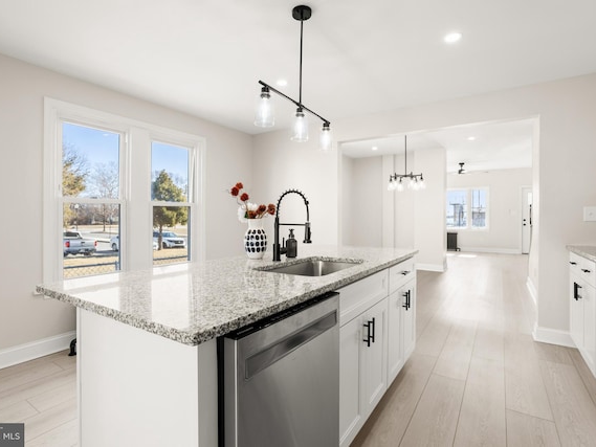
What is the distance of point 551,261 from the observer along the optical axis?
3.13 metres

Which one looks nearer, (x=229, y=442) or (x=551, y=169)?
(x=229, y=442)

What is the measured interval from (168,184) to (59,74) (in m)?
1.49

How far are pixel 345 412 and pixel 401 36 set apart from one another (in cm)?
244

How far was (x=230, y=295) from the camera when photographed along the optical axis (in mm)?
1160

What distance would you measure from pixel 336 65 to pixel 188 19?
1264mm

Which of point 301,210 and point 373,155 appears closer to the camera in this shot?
point 301,210

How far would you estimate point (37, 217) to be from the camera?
2.71 metres

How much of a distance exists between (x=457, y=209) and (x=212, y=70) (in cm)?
1014

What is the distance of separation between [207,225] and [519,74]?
148 inches

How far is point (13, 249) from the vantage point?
2.57m

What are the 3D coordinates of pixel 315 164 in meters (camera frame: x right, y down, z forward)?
(0.24, -0.82, 4.55)

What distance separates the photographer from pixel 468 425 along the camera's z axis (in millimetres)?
1869

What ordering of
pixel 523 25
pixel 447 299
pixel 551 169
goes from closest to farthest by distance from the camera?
pixel 523 25 < pixel 551 169 < pixel 447 299

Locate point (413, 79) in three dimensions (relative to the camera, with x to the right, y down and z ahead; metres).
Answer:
(1.08, -1.36, 3.09)

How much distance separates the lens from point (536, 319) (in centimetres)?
323

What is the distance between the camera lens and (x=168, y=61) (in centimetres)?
268

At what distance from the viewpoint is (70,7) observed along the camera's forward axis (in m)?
1.97

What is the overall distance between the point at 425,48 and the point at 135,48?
7.34ft

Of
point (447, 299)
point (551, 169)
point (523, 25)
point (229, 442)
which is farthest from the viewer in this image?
point (447, 299)

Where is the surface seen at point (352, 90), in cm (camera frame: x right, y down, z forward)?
(56, -137, 336)

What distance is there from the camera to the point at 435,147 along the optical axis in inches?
262
